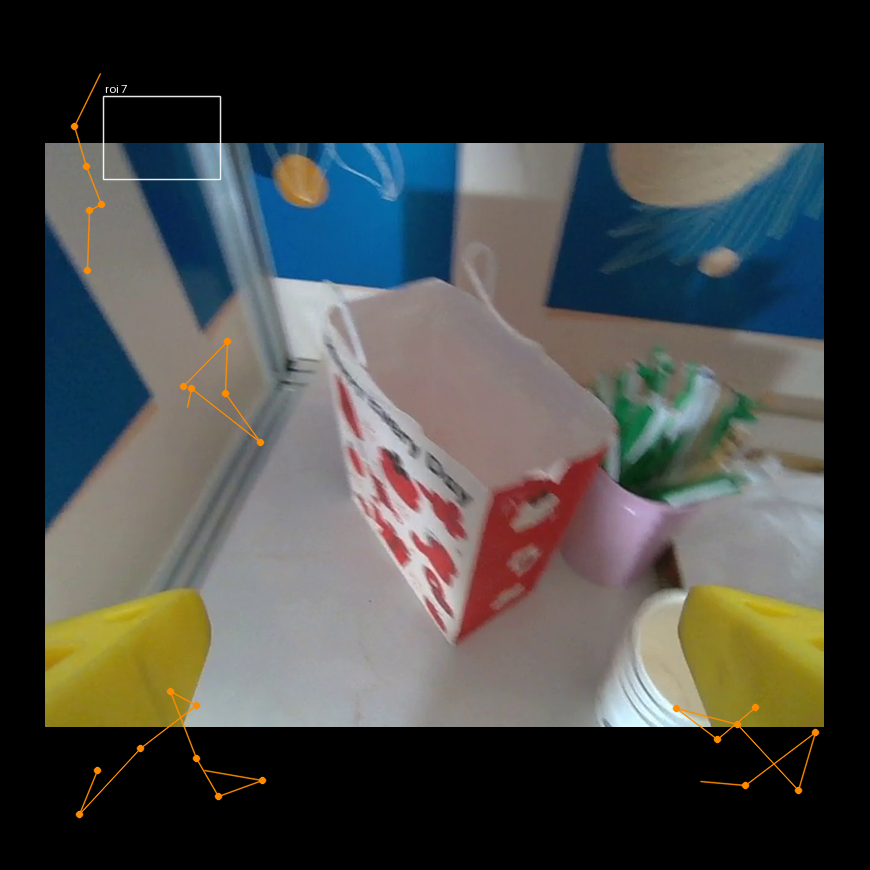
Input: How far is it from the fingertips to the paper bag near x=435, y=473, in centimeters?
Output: 22.5
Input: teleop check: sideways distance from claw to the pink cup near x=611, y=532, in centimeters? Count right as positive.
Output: +16.4
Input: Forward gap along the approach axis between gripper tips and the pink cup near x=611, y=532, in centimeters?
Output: 30.0
